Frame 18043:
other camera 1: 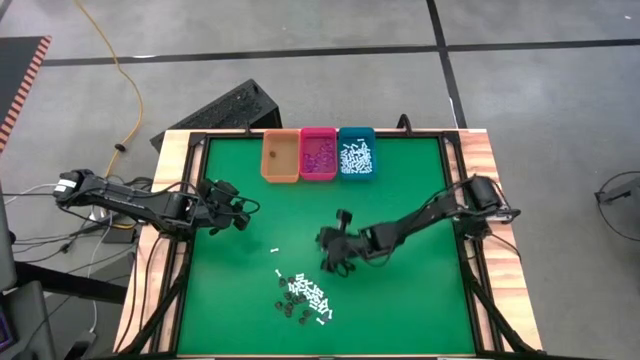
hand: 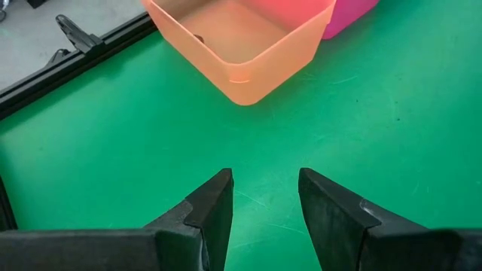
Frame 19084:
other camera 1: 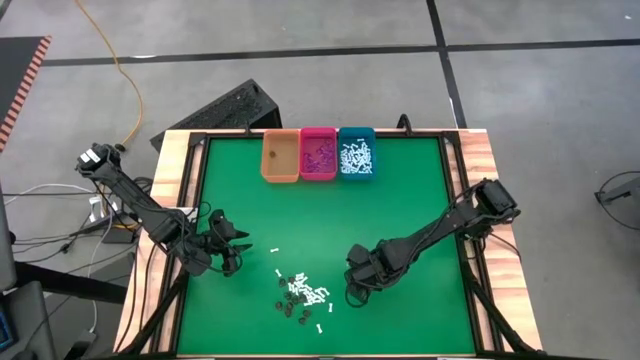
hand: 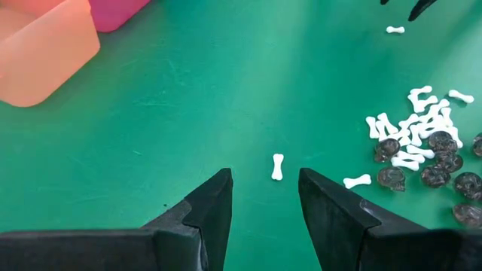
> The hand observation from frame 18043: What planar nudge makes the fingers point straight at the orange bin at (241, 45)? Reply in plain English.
To line the gripper up with the orange bin at (241, 45), it should move 13 mm left and 59 mm up.
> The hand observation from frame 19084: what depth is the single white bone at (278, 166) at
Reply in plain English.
Relative to the camera, the single white bone at (278, 166) sits at a depth of 229 mm.
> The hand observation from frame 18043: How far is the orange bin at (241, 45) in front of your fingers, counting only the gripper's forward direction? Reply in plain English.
The orange bin at (241, 45) lies ahead of the gripper tips, along the gripper axis, by 225 mm.
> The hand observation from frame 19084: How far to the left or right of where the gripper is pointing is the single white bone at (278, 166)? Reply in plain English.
Laterally, the single white bone at (278, 166) lies away from the gripper tips by 22 mm right.
